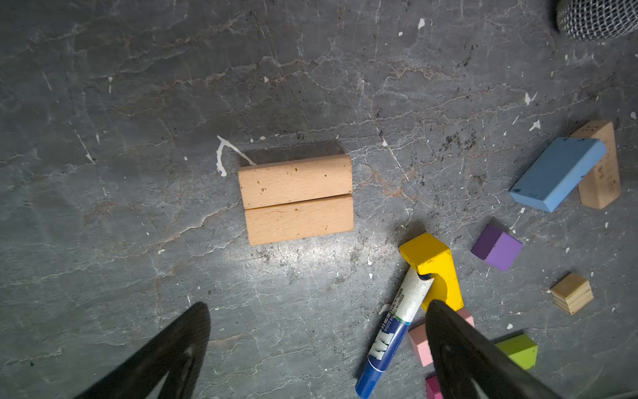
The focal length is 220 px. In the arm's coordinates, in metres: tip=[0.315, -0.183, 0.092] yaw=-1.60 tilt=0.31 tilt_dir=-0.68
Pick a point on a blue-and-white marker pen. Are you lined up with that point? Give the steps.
Blue-and-white marker pen: pixel (415, 286)
Going straight down, the gripper lands at: (295, 235)
Gap right in the image ≈ 0.096 m
Gap up in the image ≈ -0.043 m
Image right, in the arm's axes = (cos(yaw), sin(yaw)) = (cos(-1.60), sin(-1.60)) = (-0.029, -1.000)
Image up, in the arm's axes = (-sin(yaw), cos(yaw)) = (1.000, -0.029)
Move = gap right × image right + gap up × image up = 0.096 × (-0.029, -1.000) + (-0.043) × (1.000, -0.029) = (-0.046, -0.095) m
Goal = tip + move = (0.315, -0.183) + (-0.046, -0.095) = (0.269, -0.278) m
Distance to move = √((-0.046)² + (-0.095)²) = 0.106 m
Lined up (within 0.02 m)? 0.106 ≥ 0.02, so no
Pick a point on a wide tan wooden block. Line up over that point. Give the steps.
Wide tan wooden block: pixel (320, 216)
Going straight down, the gripper lands at: (295, 235)
Gap right in the image ≈ 0.015 m
Gap up in the image ≈ 0.018 m
Image right, in the arm's axes = (cos(yaw), sin(yaw)) = (cos(-1.60), sin(-1.60)) = (-0.029, -1.000)
Image up, in the arm's axes = (-sin(yaw), cos(yaw)) = (1.000, -0.029)
Move = gap right × image right + gap up × image up = 0.015 × (-0.029, -1.000) + 0.018 × (1.000, -0.029) = (0.018, -0.016) m
Goal = tip + move = (0.315, -0.183) + (0.018, -0.016) = (0.333, -0.199) m
Distance to move = √(0.018² + (-0.016)²) = 0.024 m
Lined up before moving (within 0.02 m)? 0.024 ≥ 0.02, so no
